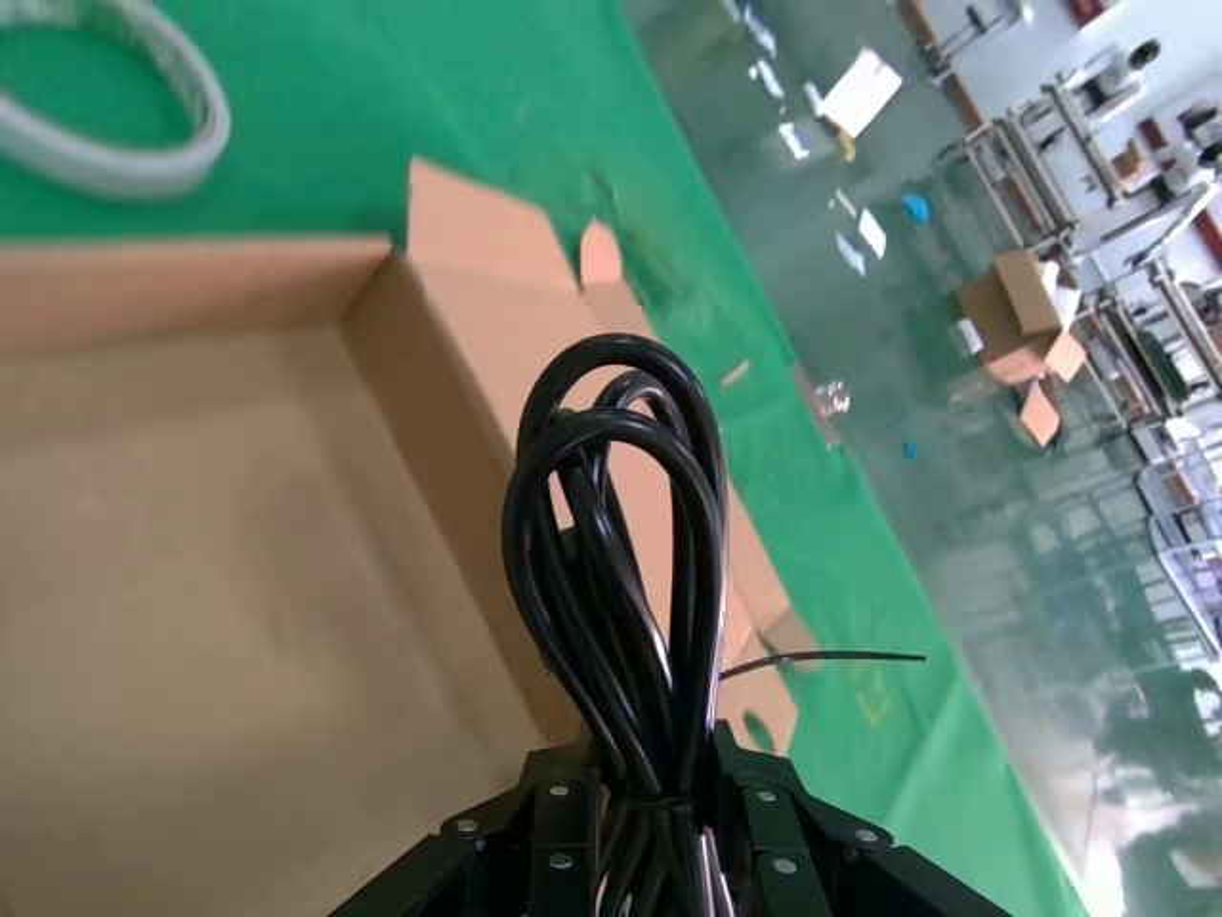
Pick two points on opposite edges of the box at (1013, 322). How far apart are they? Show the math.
Actual size ≈ 59.4 cm
Edge pixels: (986, 273), (1043, 374)
Size in the image = sqrt((1043 - 986)^2 + (374 - 273)^2) = 116 px
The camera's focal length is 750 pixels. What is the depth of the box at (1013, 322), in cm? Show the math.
Depth = focal length * actual size / size in the image = 750 * 59.4 / 116 = 384.1 cm
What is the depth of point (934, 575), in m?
2.710
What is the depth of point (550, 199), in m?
0.471
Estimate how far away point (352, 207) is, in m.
0.354
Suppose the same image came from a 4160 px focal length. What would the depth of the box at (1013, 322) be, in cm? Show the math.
Depth = focal length * actual size / size in the image = 4160 * 59.4 / 116 = 2130.2 cm
